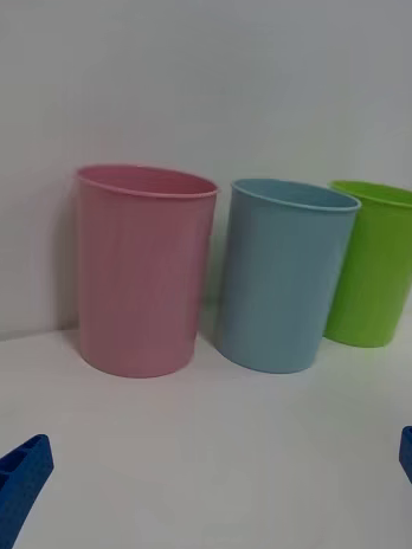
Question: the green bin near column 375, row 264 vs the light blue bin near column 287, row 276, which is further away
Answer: green bin

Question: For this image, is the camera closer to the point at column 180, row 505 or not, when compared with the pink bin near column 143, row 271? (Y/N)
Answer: Y

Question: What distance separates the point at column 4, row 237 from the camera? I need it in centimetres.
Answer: 55.8

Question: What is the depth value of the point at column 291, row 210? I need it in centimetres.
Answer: 51.6

